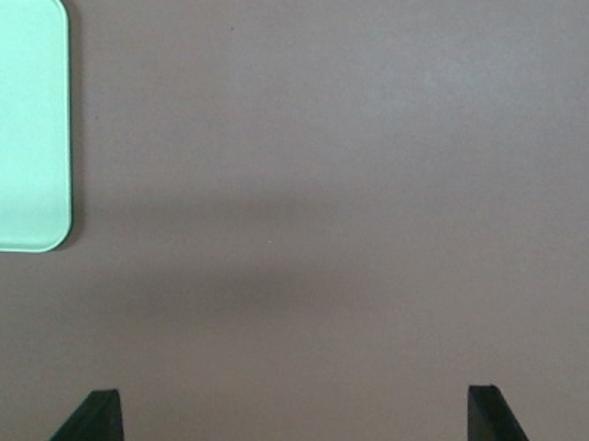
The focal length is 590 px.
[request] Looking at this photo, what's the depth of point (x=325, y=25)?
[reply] ~56.2 centimetres
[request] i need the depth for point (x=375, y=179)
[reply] ~58.4 centimetres
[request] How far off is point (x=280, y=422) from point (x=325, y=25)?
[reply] ~41.3 centimetres
